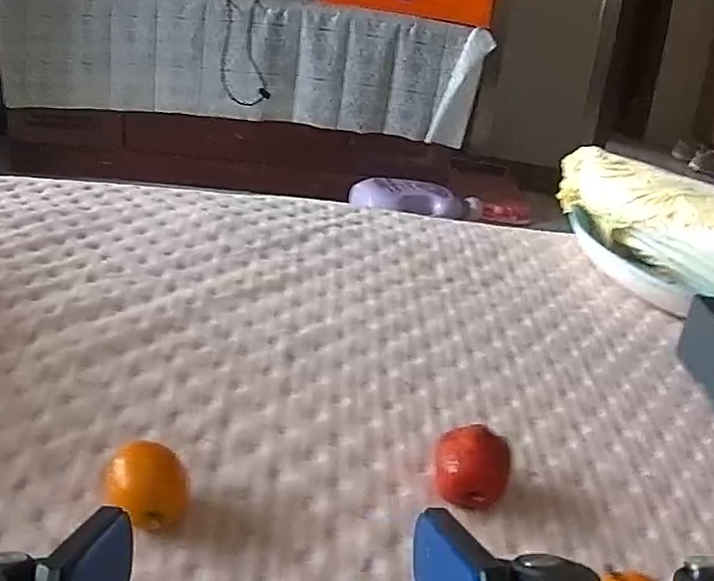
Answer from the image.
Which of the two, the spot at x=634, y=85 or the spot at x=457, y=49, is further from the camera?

the spot at x=634, y=85

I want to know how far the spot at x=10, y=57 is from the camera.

approx. 1.68 m

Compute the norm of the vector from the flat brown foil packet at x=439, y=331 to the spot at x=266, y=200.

not in view

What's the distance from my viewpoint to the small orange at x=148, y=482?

approx. 0.26 m

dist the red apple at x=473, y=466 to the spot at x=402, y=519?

approx. 0.04 m

